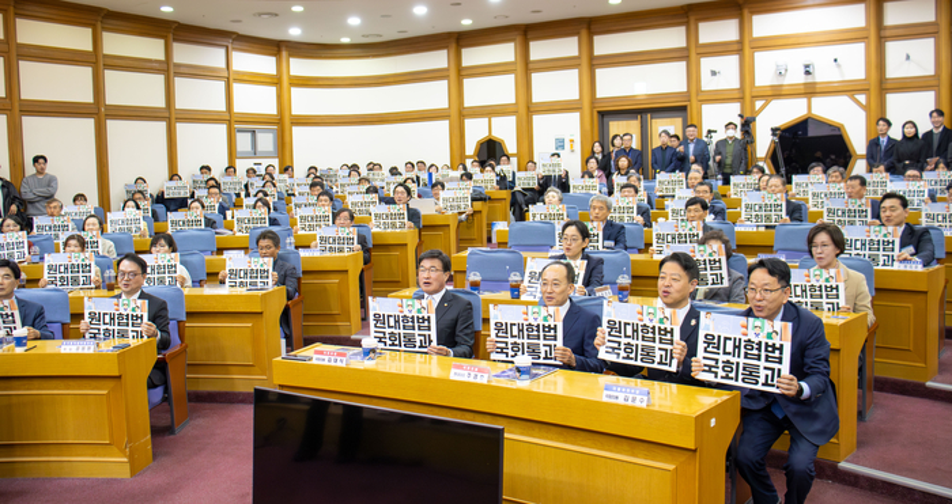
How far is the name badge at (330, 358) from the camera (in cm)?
320.3
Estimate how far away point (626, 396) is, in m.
2.432
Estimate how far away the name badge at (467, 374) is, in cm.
283.0
